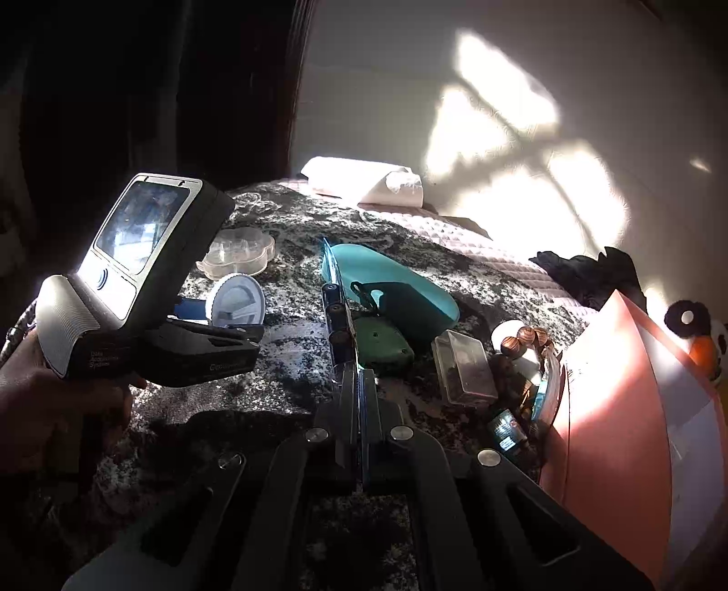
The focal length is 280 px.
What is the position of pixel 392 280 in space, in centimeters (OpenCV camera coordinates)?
(3.5, -2.7, 28.2)

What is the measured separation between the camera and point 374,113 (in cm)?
57.9

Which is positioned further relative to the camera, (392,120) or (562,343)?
(392,120)

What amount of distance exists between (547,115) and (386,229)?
1.468ft

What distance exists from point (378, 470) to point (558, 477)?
19.9 centimetres

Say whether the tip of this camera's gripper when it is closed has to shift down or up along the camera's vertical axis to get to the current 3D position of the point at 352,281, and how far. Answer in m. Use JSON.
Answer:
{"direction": "up", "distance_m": 0.063}

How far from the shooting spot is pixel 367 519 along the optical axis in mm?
142

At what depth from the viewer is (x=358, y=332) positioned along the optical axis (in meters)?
0.247

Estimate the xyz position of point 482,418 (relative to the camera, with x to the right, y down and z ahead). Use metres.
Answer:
(0.108, 0.096, 0.212)

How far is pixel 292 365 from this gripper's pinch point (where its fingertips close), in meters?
0.110

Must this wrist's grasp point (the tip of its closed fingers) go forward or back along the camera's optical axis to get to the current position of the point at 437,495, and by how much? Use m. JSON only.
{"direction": "back", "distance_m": 0.076}

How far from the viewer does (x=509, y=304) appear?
344mm

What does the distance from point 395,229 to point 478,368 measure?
0.922 ft

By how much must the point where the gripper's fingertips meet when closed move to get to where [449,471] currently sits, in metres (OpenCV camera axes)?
(0.023, 0.007, -0.067)

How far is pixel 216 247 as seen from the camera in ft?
0.981

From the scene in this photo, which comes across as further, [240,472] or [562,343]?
[562,343]

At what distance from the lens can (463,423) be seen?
0.208 meters

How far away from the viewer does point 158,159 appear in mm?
1229

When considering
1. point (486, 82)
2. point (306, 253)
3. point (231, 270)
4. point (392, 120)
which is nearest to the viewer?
point (231, 270)

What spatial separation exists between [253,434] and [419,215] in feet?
1.555

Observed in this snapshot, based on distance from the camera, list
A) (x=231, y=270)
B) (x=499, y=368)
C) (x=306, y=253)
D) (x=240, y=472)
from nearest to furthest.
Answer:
(x=240, y=472) < (x=499, y=368) < (x=231, y=270) < (x=306, y=253)

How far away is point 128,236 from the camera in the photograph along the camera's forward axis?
0.095 m

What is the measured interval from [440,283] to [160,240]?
315 mm

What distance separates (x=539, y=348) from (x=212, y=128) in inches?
69.27

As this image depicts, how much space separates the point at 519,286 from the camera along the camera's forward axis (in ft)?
1.262

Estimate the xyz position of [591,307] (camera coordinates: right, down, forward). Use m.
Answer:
(0.450, -0.001, 0.402)

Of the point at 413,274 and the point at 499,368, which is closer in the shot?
the point at 499,368
